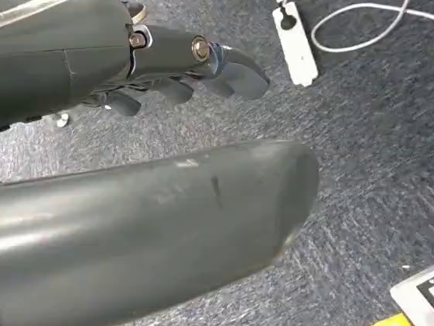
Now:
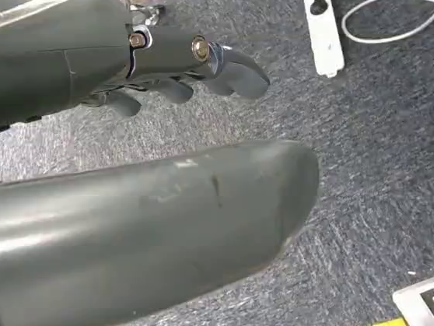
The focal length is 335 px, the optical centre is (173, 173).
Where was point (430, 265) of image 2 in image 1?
[422, 257]
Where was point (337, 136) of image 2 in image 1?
[319, 141]
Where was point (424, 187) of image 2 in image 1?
[406, 181]
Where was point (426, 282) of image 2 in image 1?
[421, 274]
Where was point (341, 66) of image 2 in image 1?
[316, 75]
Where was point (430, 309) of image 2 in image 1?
[428, 300]
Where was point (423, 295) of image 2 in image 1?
[419, 287]
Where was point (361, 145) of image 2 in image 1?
[342, 148]
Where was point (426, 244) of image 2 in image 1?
[416, 237]
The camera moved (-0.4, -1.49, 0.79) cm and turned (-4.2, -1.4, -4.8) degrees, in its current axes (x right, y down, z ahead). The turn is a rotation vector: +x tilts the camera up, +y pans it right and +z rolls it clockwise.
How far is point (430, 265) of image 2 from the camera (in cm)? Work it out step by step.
Match in image 1: (422, 257)
Lens distortion: too large to triangulate
Depth ≈ 50.3 cm
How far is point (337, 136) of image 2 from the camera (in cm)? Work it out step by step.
Match in image 1: (319, 141)
Lens distortion: small
Corrected for the turn = (319, 141) rotated by (4.2, 1.4, 4.8) degrees = (333, 129)
Shift in y = 129 - 136 = -7 px, too small to triangulate
Depth ≈ 64.6 cm
